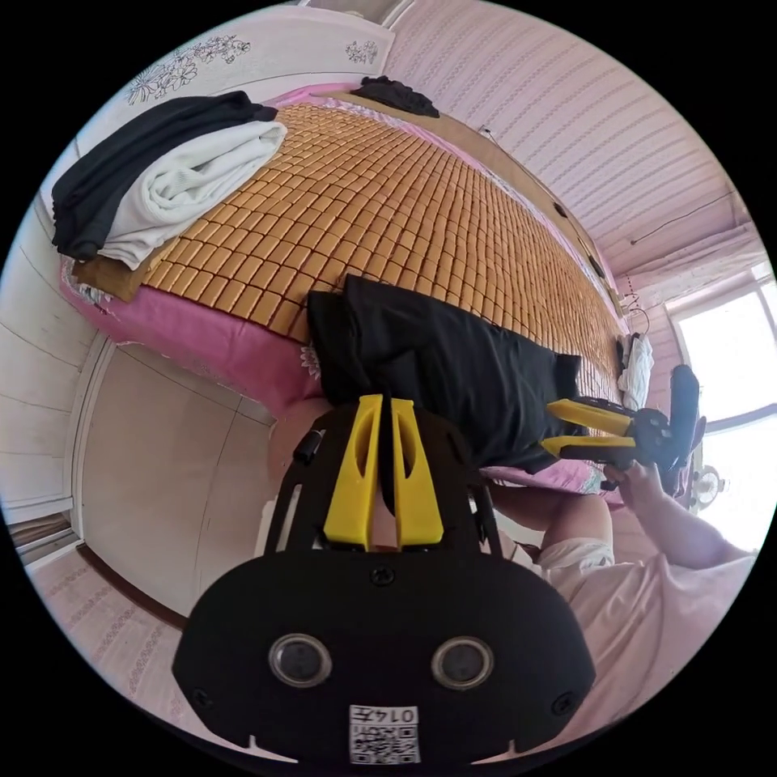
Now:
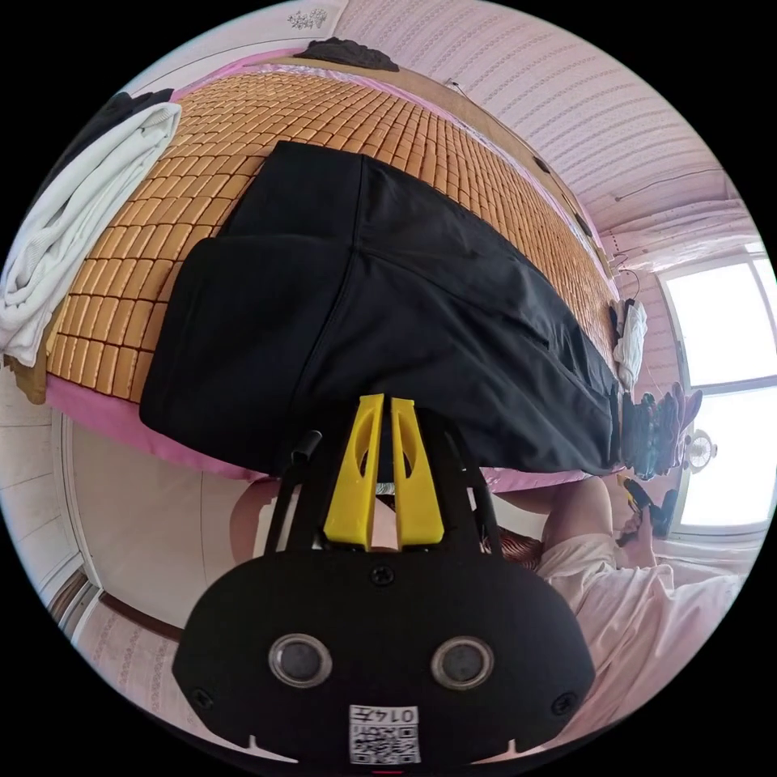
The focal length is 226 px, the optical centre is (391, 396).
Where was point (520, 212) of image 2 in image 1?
[530, 249]
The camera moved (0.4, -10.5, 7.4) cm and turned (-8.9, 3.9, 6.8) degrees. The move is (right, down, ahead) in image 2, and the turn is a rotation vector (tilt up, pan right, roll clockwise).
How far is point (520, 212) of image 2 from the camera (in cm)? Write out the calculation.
Same point in image 1: (530, 249)
Lens distortion: too large to triangulate
Depth ≈ 40.2 cm
